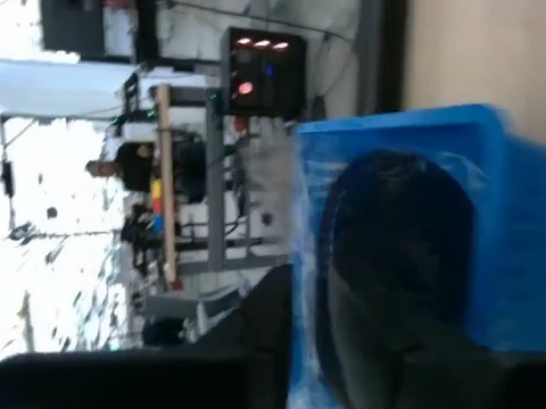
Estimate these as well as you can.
Robot, how far up or down in your own frame do you need to shift to line up with the blue bin at <527, 183>, in inches? Return JSON. Use signs: + is down.
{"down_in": -1.3}
Along the viewing direction, how far away is the blue bin at <527, 183>, in inches? Return JSON.
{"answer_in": 3.3}
Find the left/right offset of the blue bin at <527, 183> relative to the tips of the gripper. [inches] Return JSON. Use signs: + is right.
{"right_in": 1.9}
